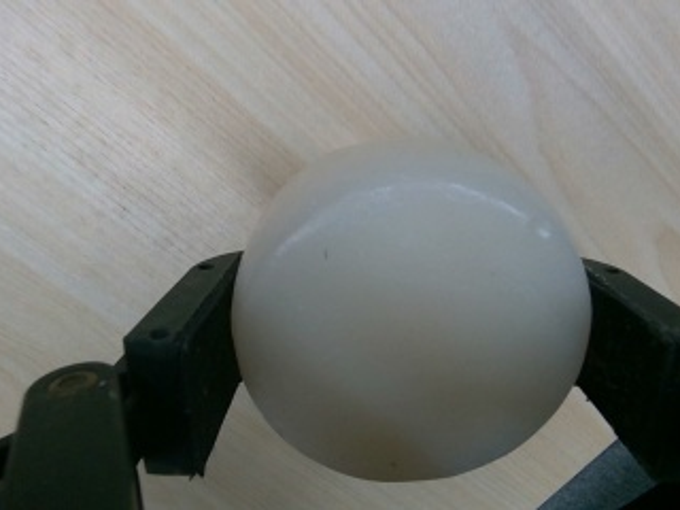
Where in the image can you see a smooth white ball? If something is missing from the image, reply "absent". (x=411, y=313)
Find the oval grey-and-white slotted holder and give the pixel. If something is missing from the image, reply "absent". absent
